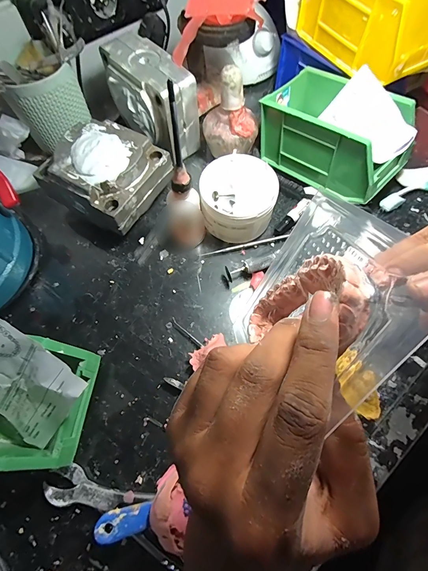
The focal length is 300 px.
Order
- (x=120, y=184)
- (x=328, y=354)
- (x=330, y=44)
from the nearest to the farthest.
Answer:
(x=328, y=354), (x=120, y=184), (x=330, y=44)

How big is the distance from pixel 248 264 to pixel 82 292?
0.204 m

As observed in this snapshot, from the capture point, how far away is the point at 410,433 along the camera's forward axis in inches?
11.86

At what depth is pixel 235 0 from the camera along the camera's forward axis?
33.9 centimetres

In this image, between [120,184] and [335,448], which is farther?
[120,184]

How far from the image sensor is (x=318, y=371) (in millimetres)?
117

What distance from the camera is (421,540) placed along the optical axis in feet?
1.062

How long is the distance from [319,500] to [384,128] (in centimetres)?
40.8

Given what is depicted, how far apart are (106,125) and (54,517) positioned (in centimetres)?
41.8

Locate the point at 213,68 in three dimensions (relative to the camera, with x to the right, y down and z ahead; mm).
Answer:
(0, -343, 481)

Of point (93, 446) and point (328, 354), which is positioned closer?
point (328, 354)

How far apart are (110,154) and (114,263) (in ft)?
0.418

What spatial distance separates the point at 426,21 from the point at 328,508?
0.519m

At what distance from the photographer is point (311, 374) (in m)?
0.117

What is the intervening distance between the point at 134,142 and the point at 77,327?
226 mm

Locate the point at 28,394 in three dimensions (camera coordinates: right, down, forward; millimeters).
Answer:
(-165, 97, 270)

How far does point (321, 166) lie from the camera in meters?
0.382

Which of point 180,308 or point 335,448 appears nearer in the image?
point 335,448

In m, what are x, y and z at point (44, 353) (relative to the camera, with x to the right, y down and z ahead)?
(-0.143, 0.057, 0.255)

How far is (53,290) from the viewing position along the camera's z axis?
0.370m

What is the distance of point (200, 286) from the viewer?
0.370 m

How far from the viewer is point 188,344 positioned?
0.342 meters

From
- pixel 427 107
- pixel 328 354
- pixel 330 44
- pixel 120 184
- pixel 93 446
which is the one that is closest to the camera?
pixel 328 354
